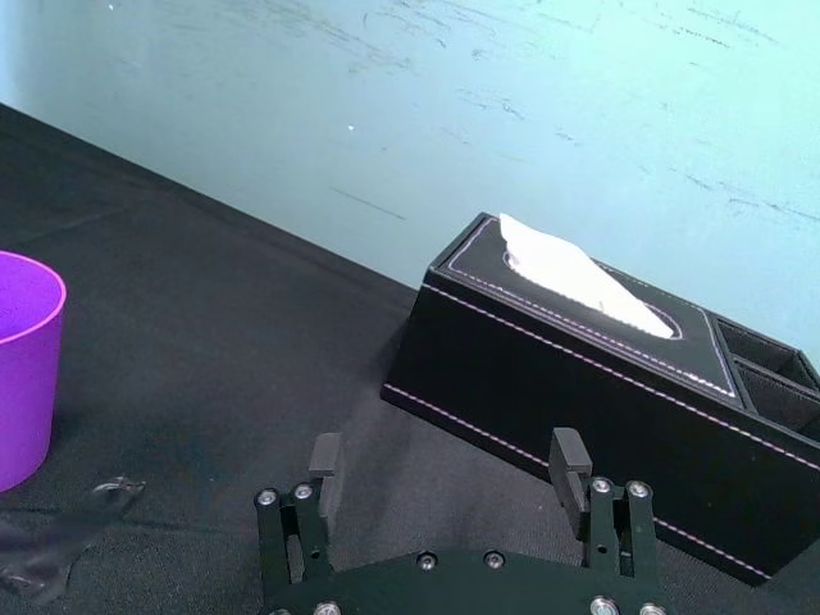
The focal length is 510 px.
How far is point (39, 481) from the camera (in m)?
0.206
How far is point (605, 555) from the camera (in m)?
0.139
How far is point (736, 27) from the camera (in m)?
0.497
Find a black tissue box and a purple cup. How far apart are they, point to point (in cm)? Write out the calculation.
Black tissue box: at (705, 413), depth ≈ 24.4 cm
Purple cup: at (32, 291), depth ≈ 19.9 cm
Difference across the image ≈ 29.9 cm
Depth difference = 24.4 − 19.9 = 4.5 cm
Straight-line distance = √(difference across the image² + depth difference²) = √(29.9² + 4.5²) = 30.2 cm
